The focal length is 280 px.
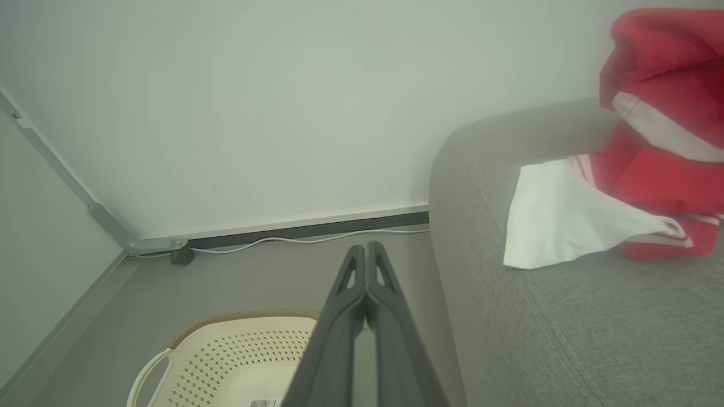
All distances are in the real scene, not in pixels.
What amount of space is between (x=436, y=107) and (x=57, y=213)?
3.381 ft

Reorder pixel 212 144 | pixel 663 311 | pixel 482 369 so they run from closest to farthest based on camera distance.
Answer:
1. pixel 663 311
2. pixel 482 369
3. pixel 212 144

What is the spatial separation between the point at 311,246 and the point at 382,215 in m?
0.241

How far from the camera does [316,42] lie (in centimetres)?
56.0

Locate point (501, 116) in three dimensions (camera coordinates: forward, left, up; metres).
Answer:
(0.478, -0.245, 0.191)

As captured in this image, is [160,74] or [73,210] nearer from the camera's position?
[160,74]

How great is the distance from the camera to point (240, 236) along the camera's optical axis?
36.34 inches

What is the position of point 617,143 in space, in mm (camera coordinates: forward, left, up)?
(269, -258, 83)

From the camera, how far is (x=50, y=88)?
625 mm

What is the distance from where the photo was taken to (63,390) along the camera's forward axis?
630 mm

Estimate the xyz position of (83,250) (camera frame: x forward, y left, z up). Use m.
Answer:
(0.785, 0.805, -0.072)

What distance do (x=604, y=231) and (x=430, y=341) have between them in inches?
17.15

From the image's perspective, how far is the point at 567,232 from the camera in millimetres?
226

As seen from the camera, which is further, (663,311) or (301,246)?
(301,246)

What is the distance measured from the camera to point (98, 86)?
2.055 ft

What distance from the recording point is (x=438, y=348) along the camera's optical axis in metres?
0.551

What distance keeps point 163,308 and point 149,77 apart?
23.69 inches

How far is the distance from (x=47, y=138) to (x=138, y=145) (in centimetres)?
25.5

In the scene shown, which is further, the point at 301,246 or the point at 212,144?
the point at 301,246

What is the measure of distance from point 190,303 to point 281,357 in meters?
0.383

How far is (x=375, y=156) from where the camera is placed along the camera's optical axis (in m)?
0.725

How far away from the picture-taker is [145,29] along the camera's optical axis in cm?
55.2

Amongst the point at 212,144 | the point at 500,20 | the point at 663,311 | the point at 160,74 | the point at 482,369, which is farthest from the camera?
the point at 212,144
